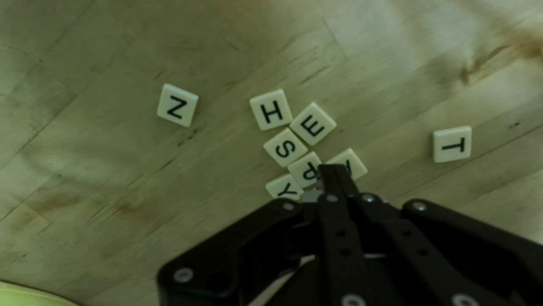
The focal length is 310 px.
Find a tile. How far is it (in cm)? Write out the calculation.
Position in the image: (314, 124)
Opposite edges: (300, 137), (325, 112)
Size in the image = √((325 − 300)² + (137 − 112)²) = 35 px
Actual size ≈ 1.9 cm
Distance = focal length × actual size / size in the image = 310 × 1.9 / 35 = 16.8 cm
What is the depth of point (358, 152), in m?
0.180
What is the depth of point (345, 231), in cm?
9.7
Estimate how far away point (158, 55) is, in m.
0.158
